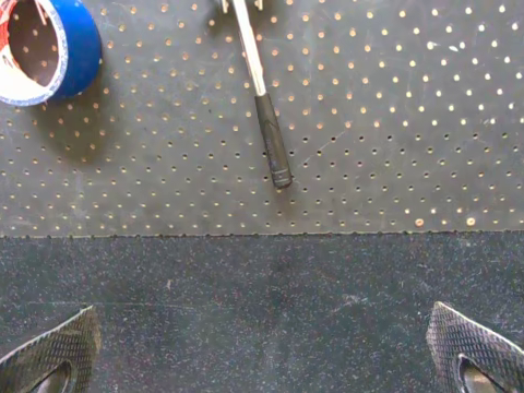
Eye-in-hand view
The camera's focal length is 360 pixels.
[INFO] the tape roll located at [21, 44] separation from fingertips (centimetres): 35
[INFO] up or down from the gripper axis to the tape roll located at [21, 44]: up
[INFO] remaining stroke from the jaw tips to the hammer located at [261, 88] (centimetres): 24
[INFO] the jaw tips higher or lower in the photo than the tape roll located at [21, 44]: lower
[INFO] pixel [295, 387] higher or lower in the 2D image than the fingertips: lower
